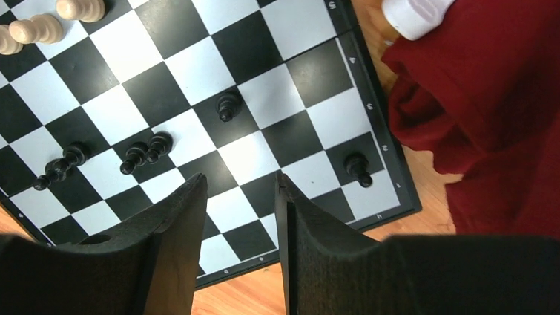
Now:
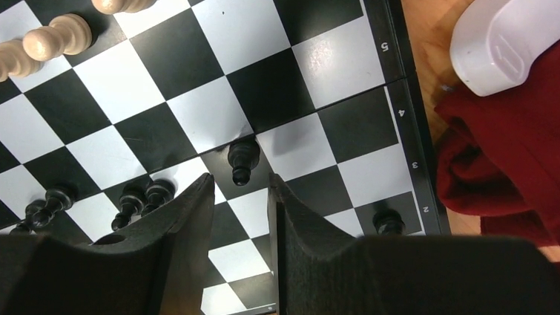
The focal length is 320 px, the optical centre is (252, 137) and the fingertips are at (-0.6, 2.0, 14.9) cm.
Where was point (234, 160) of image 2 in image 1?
[221, 108]
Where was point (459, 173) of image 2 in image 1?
[404, 108]
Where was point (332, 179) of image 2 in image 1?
[303, 123]
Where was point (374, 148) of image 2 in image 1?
[334, 92]
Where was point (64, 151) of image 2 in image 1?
[79, 111]
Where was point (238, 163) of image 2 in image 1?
[223, 108]
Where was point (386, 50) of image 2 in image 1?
[334, 7]
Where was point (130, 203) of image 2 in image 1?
[135, 153]
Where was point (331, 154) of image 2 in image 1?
[300, 100]
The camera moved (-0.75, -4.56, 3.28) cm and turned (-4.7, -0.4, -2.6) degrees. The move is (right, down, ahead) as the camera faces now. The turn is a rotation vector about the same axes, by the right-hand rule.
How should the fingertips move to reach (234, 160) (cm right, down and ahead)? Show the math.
Match in image 1: (221, 108)
Lens distortion: small
With the camera's turn undone = (221, 108) rotated by (4.7, 0.4, 2.6) degrees = (225, 80)
Parallax in y = 80 - 160 = -80 px
Pixels from centre = 80 - 137 = -57 px
Depth = (focal length · move down - pixels from centre · move ahead) / parallax = (320 · (-4.56) - (-57) · 3.28) / (-80) = (-1459.2 - (-186.96)) / (-80) = -1272.24 / (-80) = 15.9 cm
Right of the camera = (x - centre x) · depth / focal length = (234 - 252) · 15.9 / 320 = -0.9 cm
Down from the camera = (y - centre y) · depth / focal length = (160 - 137) · 15.9 / 320 = 1.1 cm
From the fingertips = (right, down, depth) - fingertips = (-0.9, 1.1, 15.9) - (-0.6, 2.0, 14.9) = (-0.3, -0.9, 1.0) cm
Between the fingers? maybe
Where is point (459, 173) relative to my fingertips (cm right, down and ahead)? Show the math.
Match in image 1: (404, 108)
Lens distortion: small
With the camera's turn undone = (404, 108) rotated by (4.7, 0.4, 2.6) degrees = (410, 88)
Parallax in y = 88 - 173 = -85 px
Pixels from centre = 88 - 137 = -49 px
Depth = (focal length · move down - pixels from centre · move ahead) / parallax = (320 · (-4.56) - (-49) · 3.28) / (-85) = (-1459.2 - (-160.72)) / (-85) = -1298.48 / (-85) = 15.3 cm
Right of the camera = (x - centre x) · depth / focal length = (459 - 252) · 15.3 / 320 = 9.9 cm
Down from the camera = (y - centre y) · depth / focal length = (173 - 137) · 15.3 / 320 = 1.7 cm
From the fingertips = (right, down, depth) - fingertips = (9.9, 1.7, 15.3) - (-0.6, 2.0, 14.9) = (10.5, -0.3, 0.4) cm
Between the fingers? no
